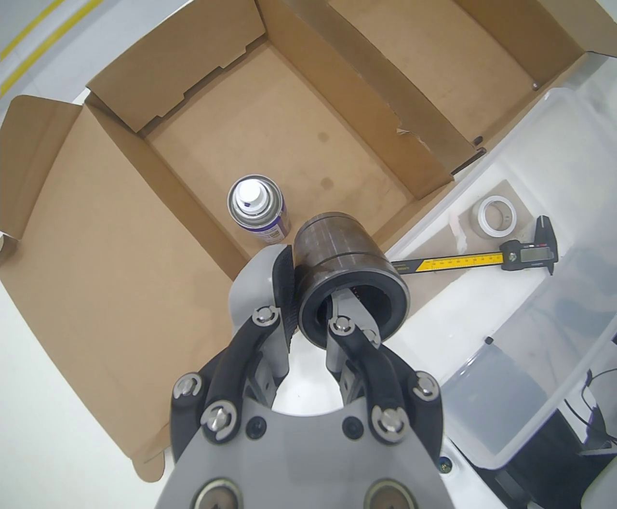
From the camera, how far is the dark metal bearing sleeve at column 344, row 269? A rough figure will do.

About 11 cm

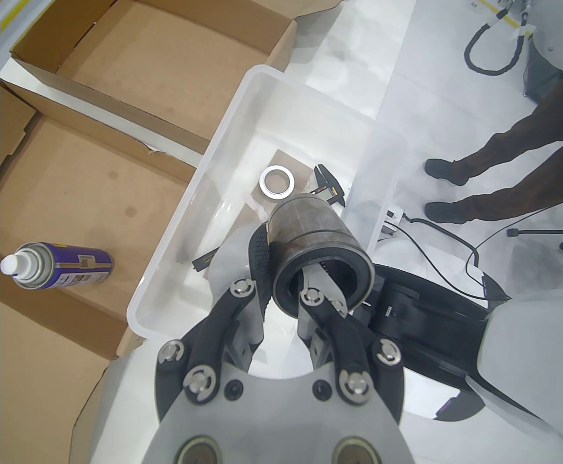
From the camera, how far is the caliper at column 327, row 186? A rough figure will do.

About 30 cm

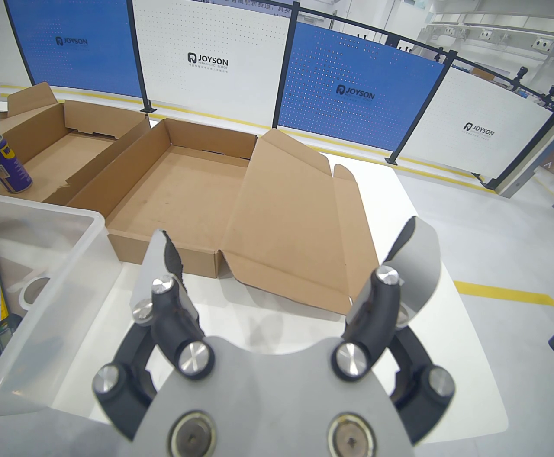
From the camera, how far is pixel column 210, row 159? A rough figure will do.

About 48 cm

